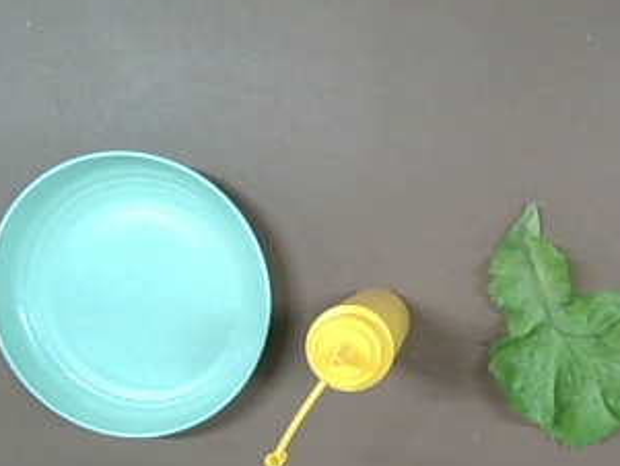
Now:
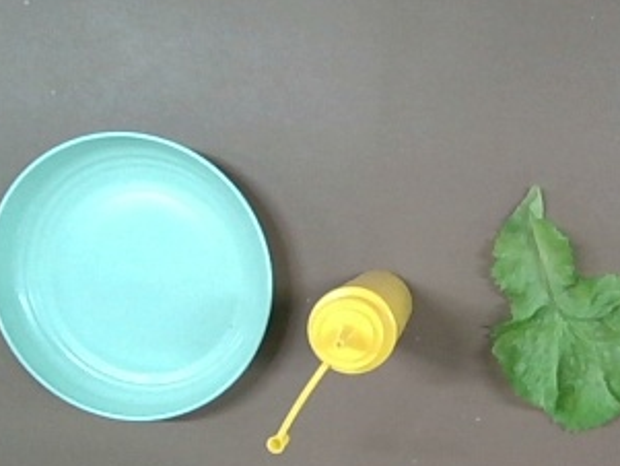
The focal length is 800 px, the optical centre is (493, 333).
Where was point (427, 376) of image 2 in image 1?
[424, 393]
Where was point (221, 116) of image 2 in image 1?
[220, 135]
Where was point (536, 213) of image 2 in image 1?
[533, 231]
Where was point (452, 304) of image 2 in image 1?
[449, 321]
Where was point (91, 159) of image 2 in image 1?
[91, 178]
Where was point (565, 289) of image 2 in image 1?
[561, 306]
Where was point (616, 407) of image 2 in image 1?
[613, 423]
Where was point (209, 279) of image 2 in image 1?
[207, 296]
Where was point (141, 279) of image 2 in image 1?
[140, 296]
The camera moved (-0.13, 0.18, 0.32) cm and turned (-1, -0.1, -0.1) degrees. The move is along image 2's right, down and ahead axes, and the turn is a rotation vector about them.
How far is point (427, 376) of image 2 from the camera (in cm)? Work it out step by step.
In image 1: (424, 393)
Lens distortion: small
With the camera's turn undone = (424, 393) rotated by (1, 0.1, 0.1) degrees = (425, 379)
Disparity in y = 379 − 376 = 3 px, too small to triangulate
Estimated depth ≈ 57.7 cm
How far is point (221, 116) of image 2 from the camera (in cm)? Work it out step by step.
In image 1: (220, 135)
Lens distortion: small
With the camera's turn undone = (220, 135) rotated by (1, 0.1, 0.1) degrees = (221, 120)
Disparity in y = 120 − 116 = 4 px, too small to triangulate
Estimated depth ≈ 55.0 cm
